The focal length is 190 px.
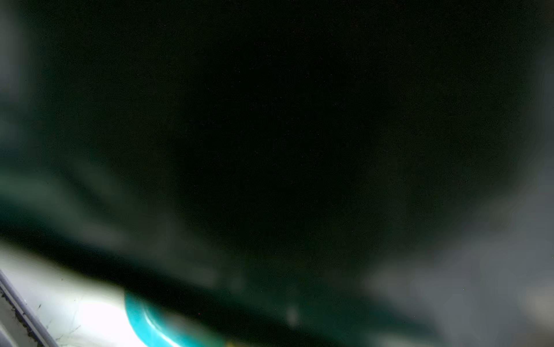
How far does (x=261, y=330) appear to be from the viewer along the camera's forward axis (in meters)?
0.060

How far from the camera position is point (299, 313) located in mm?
70

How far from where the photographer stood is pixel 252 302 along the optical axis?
0.071m
